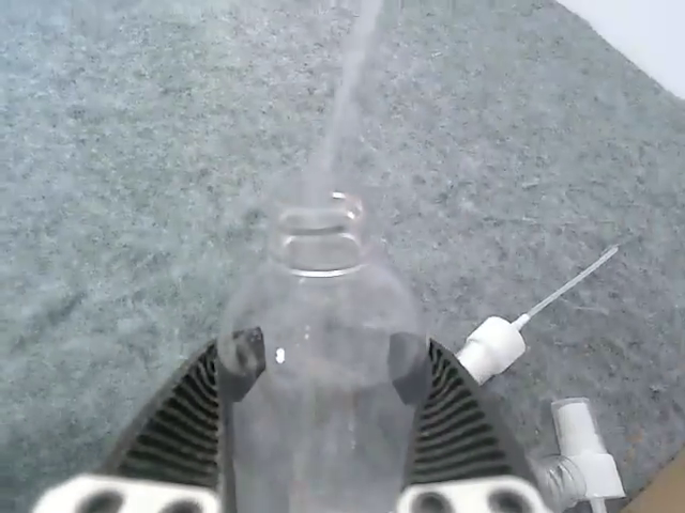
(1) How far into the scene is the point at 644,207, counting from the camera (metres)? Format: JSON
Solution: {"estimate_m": 0.302}
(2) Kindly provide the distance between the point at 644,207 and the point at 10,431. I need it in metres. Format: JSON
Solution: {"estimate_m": 0.352}
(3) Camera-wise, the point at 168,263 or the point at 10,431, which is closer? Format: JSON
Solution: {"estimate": "point at 10,431"}
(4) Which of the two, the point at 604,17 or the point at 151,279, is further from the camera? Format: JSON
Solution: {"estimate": "point at 604,17"}
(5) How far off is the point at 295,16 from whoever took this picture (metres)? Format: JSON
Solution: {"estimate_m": 0.334}
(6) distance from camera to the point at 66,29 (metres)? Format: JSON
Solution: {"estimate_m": 0.297}
